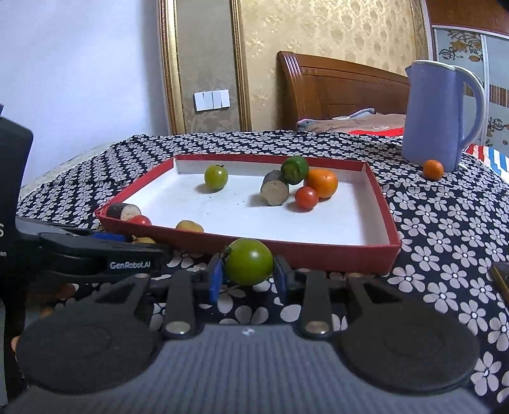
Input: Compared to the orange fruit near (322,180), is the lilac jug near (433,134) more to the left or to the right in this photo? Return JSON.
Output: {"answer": "right"}
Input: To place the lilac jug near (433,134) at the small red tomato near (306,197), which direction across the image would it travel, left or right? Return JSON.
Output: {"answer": "left"}
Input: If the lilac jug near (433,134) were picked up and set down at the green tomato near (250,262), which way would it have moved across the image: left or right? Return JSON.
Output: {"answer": "left"}
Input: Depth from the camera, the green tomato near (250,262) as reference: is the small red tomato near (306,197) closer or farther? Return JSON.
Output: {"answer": "farther"}
